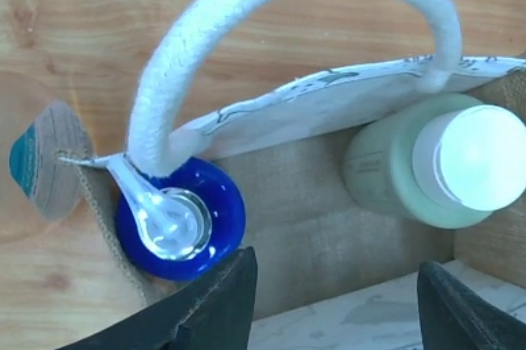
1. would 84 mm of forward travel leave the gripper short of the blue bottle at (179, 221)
No.
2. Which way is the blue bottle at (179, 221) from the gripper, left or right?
left
